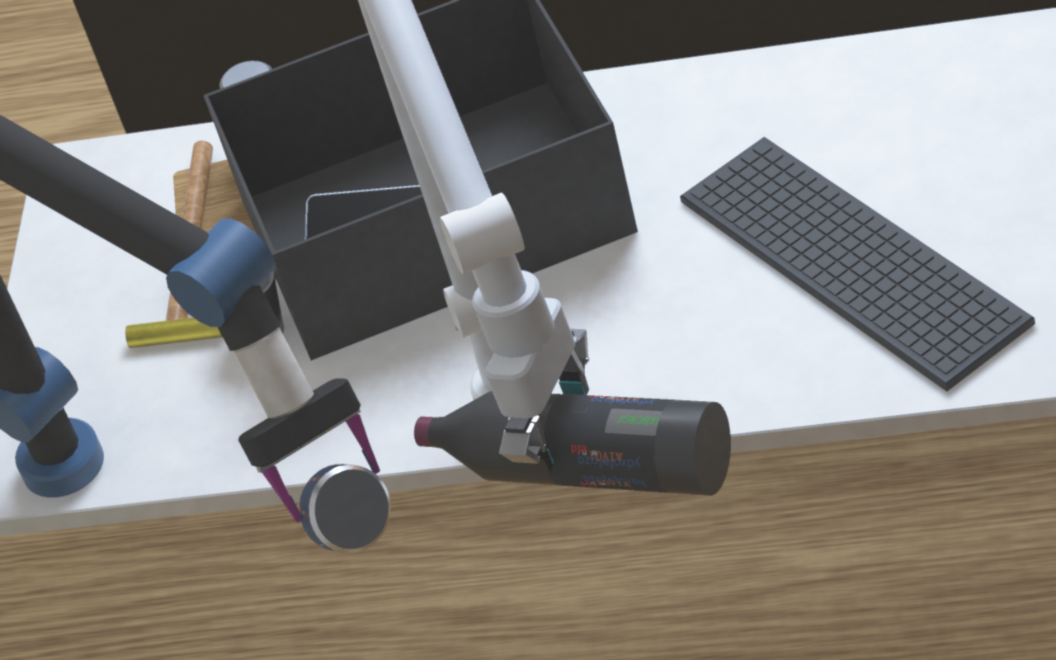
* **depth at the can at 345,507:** 2.62 m
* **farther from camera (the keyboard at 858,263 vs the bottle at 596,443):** The keyboard
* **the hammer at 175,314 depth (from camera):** 3.13 m
